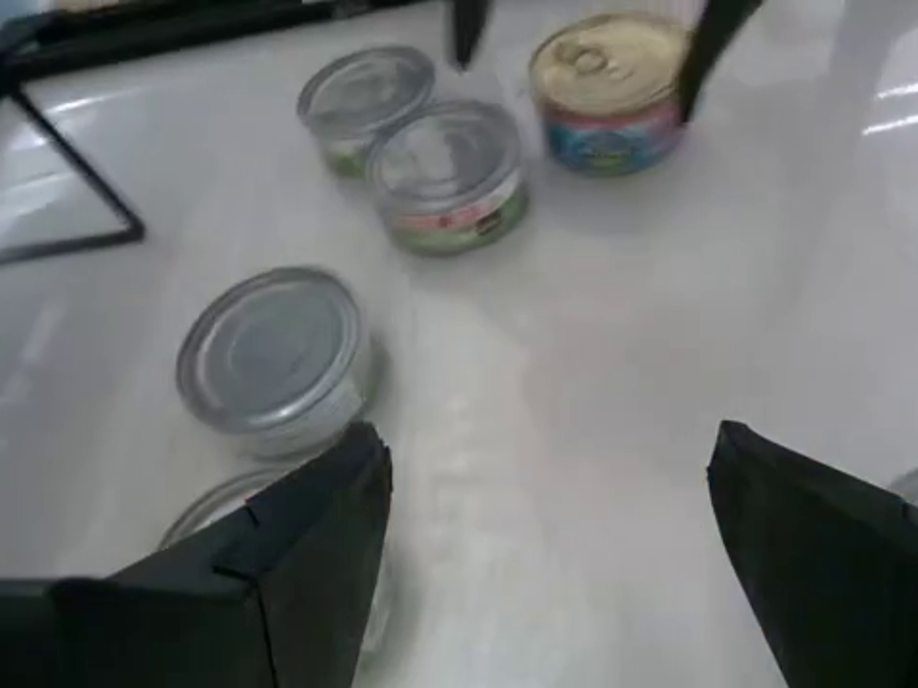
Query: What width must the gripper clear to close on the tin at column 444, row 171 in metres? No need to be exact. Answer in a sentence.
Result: For the tin at column 444, row 171, the width is 0.07 m.
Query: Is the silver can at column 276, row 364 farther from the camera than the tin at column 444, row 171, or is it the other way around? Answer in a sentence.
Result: Between the silver can at column 276, row 364 and the tin at column 444, row 171, the one lying at greater depth is the tin.
